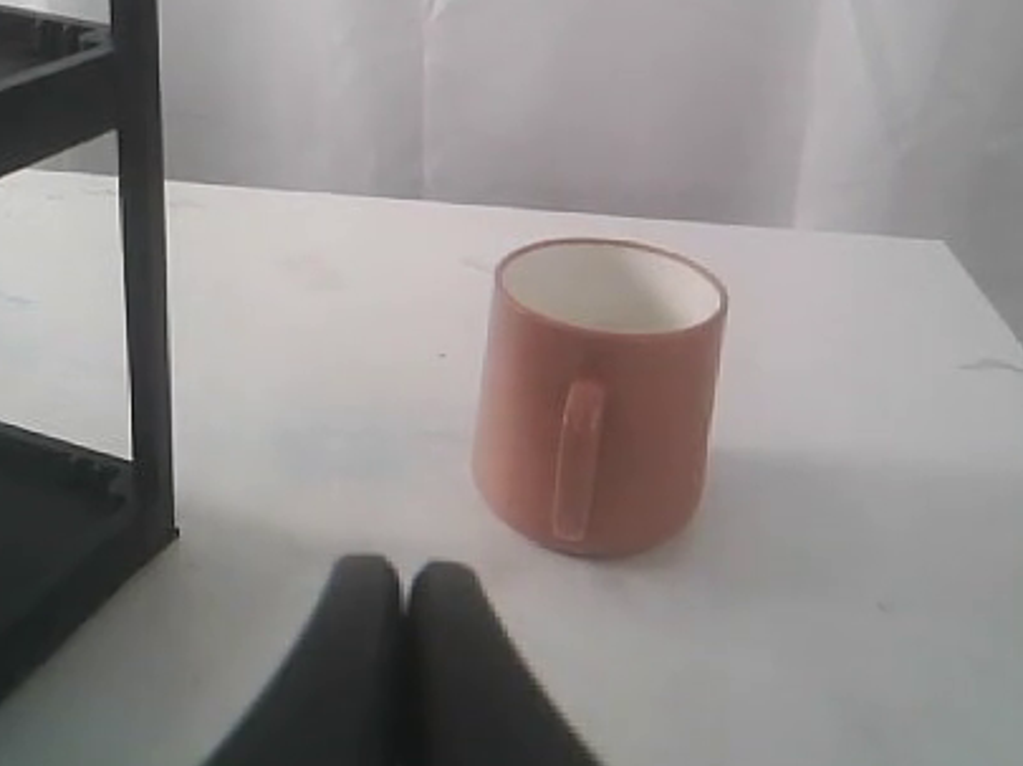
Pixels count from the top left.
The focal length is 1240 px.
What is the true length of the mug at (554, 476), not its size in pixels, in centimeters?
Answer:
11.8 cm
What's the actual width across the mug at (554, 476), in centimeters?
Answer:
8.0 cm
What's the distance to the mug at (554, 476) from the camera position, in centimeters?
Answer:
42.4 cm
